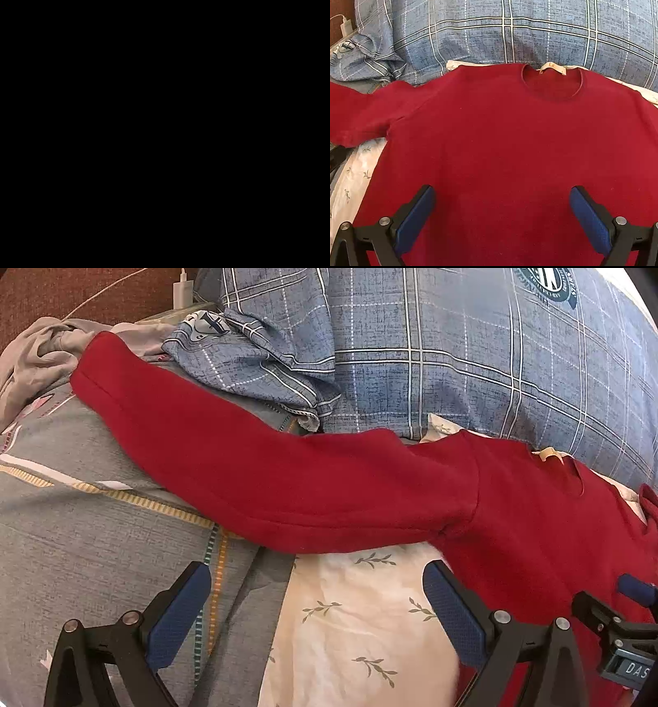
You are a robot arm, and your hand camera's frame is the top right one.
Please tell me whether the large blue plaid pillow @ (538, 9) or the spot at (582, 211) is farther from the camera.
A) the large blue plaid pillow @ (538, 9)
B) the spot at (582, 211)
A
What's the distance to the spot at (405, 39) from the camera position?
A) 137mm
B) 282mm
B
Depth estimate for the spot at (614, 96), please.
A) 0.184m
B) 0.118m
A
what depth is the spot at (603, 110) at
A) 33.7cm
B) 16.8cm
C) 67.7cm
B
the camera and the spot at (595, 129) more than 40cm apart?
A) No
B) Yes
A
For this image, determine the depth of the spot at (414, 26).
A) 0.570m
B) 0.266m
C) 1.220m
B
